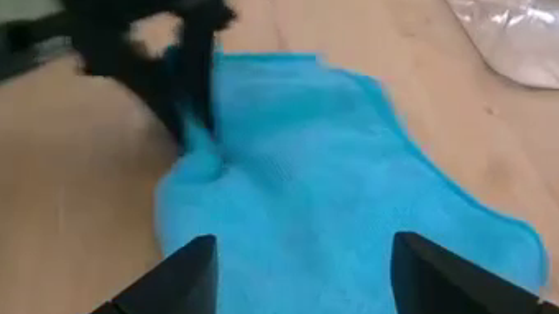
For my depth test, please say which of the blue towel at (291,219) and the point at (272,96) is the farther object.
The point at (272,96).

If I drew a straight line from the blue towel at (291,219) to the point at (446,84), how long would it be?
18.3 cm.

What's the camera depth reading for the point at (541,303)?
7.5 cm.

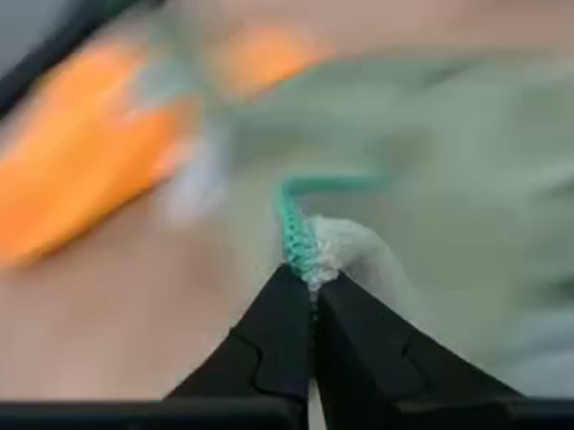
For my depth test, please say which of the point at (374,50) and the point at (127,360) is the farther object.
The point at (374,50).

If I drew a straight line from the sage towel at (439,169) to the point at (374,50), how long would it be?
16.9 cm.

What's the camera depth reading for the sage towel at (439,169)?
35.2 cm.

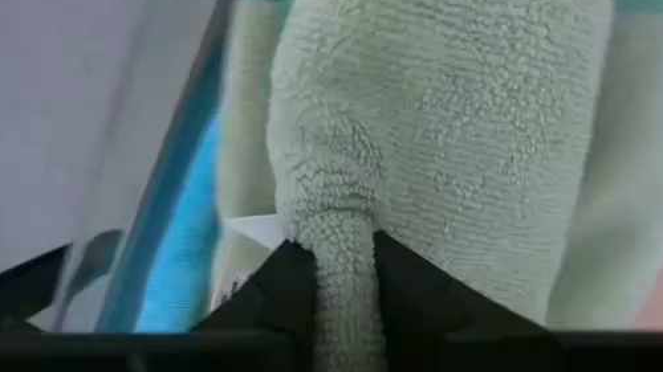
For my depth test, please say which of the point at (470,266) and the point at (382,351) is the farther object.
The point at (470,266).

If I drew a straight line from the point at (158,228) to the bright blue towel at (174,262), how long would it be?
1.7 cm.

What's the camera depth reading for the bright blue towel at (174,262)?
16.6 cm.

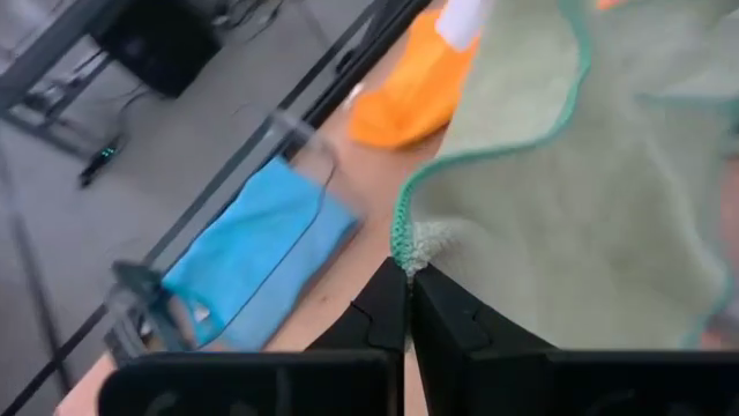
For my depth test, please say which of the point at (215,348) and the point at (263,62) is the farther object.
The point at (263,62).

If I drew a straight line from the point at (9,179) to the point at (173,146), how long would it be?
139.5 cm.

What's the camera depth reading for the point at (173,146)?
199.3 cm.

